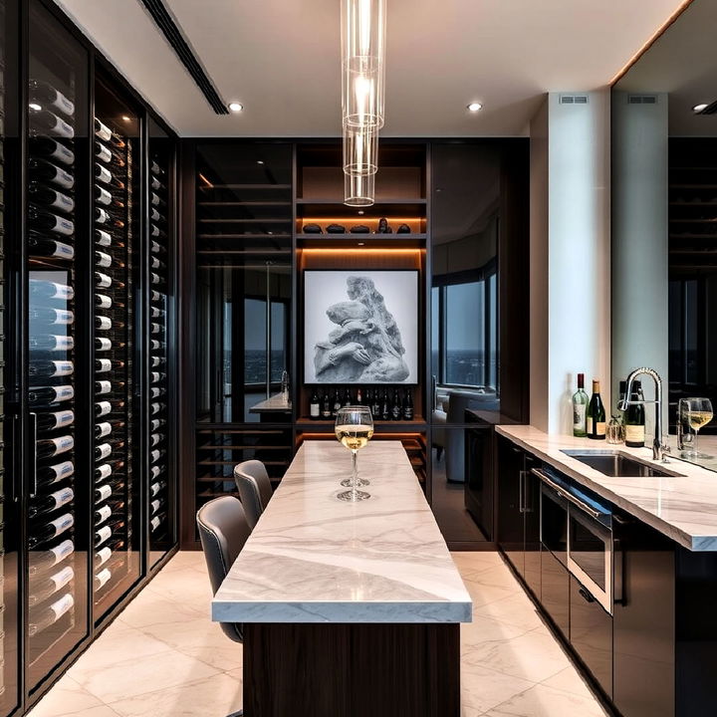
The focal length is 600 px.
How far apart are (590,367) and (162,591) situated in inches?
109

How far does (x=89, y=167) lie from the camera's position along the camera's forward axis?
2748mm

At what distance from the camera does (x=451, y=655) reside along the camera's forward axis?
3.79 feet

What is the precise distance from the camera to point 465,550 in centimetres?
410

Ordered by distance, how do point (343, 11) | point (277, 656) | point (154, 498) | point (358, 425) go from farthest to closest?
point (154, 498) → point (343, 11) → point (358, 425) → point (277, 656)

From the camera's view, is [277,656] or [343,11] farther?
[343,11]

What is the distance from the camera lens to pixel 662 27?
8.98ft

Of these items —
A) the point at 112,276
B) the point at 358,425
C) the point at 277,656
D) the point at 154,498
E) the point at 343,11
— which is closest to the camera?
the point at 277,656

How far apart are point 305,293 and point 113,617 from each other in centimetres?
233

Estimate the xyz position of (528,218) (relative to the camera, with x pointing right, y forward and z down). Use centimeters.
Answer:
(116, 411, -95)

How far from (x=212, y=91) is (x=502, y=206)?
2.01m

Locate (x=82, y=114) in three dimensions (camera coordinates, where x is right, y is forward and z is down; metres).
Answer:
(-1.24, 2.71, -1.10)

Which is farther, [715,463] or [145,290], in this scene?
[145,290]

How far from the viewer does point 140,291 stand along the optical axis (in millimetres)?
3492

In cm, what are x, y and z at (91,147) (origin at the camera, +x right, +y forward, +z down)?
(-123, 277, -97)

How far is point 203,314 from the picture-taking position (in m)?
4.18

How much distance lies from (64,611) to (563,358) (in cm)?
283

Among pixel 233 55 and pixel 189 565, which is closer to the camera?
pixel 233 55

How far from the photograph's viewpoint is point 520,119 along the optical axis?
3.82m

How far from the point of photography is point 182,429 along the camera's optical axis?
4.15 metres

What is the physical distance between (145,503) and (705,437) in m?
2.96

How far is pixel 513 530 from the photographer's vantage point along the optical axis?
3.70m

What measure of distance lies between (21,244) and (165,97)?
66.6 inches
